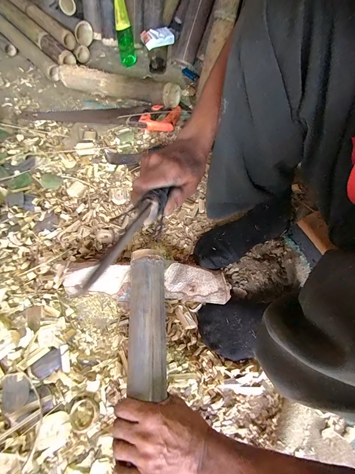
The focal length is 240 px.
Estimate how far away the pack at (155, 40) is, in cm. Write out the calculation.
Edge pixels: (142, 42), (173, 33)
True size ~ 10.7 cm
Size in the image = sqrt((173 - 142)**2 + (42 - 33)**2) = 32 px
Depth = focal length * true size / size in the image = 240 * 10.7 / 32 = 80.2 cm
